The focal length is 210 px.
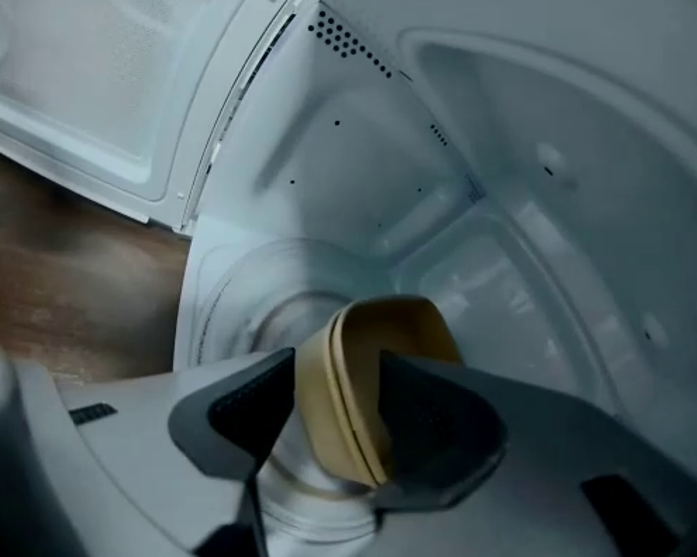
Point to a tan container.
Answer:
(365, 380)

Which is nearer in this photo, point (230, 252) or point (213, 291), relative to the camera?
point (213, 291)

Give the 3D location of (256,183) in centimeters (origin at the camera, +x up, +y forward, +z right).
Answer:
(7.4, 15.0, -7.3)

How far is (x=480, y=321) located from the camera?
0.23m

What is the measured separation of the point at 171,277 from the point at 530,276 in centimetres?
34.8

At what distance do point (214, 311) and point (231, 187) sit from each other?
0.09 metres

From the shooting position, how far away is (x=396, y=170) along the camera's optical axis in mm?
195

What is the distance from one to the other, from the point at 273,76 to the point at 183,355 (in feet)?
0.56

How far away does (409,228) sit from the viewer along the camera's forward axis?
0.27 metres

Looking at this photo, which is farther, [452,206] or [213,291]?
[452,206]

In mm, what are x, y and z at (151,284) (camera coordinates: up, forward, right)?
(-10, 138, -161)

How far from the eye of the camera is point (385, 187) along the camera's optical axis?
212 mm

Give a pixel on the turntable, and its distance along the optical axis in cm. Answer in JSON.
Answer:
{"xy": [244, 303], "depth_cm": 14.6}

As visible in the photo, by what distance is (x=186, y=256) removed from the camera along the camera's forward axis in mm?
171

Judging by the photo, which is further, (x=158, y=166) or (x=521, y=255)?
(x=521, y=255)

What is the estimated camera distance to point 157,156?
0.11 m

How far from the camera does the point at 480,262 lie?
236 millimetres

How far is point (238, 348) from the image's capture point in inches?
5.00

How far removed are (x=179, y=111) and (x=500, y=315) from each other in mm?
336
